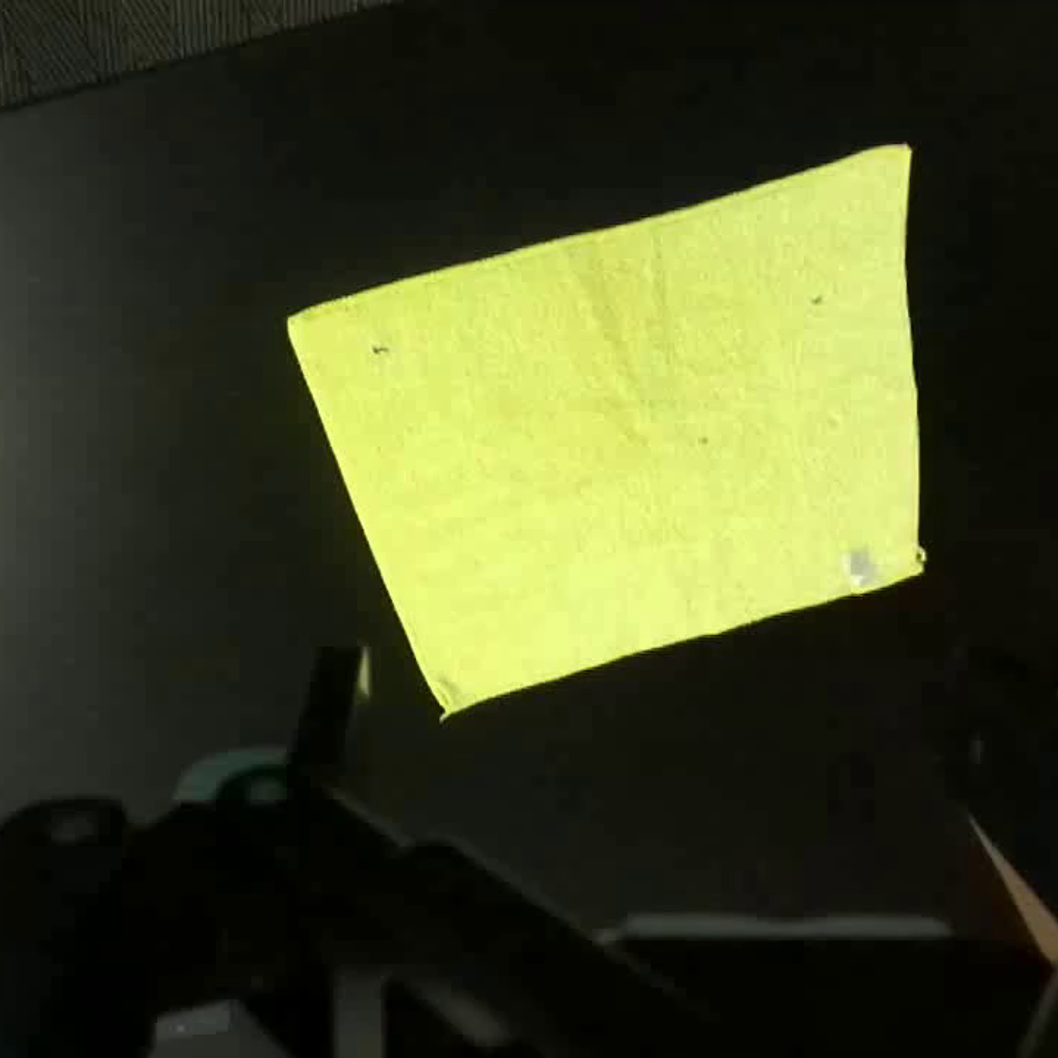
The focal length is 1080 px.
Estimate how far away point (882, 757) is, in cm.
81.3
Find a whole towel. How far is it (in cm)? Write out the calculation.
Position in the image: (641, 443)
Edge pixels: (358, 517), (911, 356)
Size in the image = √((911 − 358)² + (517 − 356)²) = 576 px
Actual size ≈ 33.7 cm
Distance from the camera = focal length × actual size ÷ size in the image = 1080 × 33.7 ÷ 576 = 63.2 cm
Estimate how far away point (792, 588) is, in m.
0.71
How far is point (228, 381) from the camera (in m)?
0.59
